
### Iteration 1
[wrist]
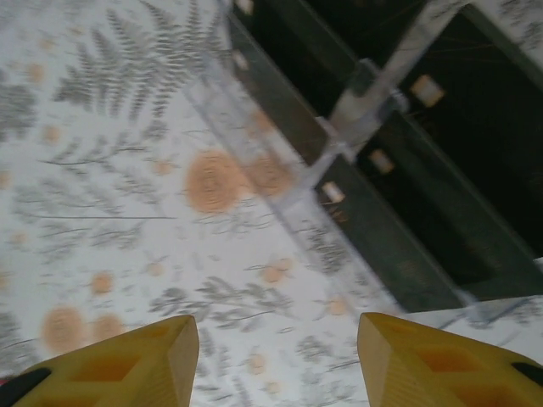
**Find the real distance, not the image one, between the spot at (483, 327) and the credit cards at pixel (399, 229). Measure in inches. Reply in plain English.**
They're about 4.2 in apart.

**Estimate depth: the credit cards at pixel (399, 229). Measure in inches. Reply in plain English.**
Close to 5.7 in.

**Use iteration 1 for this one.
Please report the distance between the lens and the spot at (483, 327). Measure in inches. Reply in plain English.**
Roughly 7.7 in from the viewpoint.

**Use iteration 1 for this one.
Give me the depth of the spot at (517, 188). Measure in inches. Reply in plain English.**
I'd estimate 4.2 in.


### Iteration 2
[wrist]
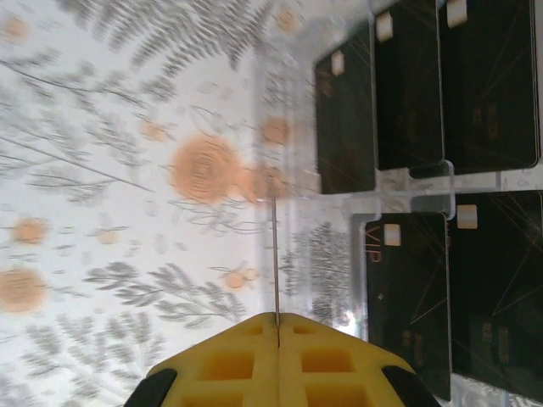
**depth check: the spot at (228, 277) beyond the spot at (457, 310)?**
yes

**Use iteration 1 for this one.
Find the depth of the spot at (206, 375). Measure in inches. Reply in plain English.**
9.2 in or so.

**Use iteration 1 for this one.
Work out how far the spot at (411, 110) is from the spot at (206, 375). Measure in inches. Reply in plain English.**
Around 8.5 in.

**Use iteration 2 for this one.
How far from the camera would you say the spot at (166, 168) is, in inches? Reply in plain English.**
8.8 in, roughly.

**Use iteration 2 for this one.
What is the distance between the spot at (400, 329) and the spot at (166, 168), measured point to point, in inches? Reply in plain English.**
Somewhere around 6.7 in.

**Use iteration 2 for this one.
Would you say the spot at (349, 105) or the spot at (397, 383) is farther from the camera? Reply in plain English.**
That would be the spot at (349, 105).

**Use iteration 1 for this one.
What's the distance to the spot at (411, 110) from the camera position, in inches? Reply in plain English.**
Close to 5.2 in.

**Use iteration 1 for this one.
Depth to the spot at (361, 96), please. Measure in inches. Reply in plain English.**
Approximately 5.6 in.

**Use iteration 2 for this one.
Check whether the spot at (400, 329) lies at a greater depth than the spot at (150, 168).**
no

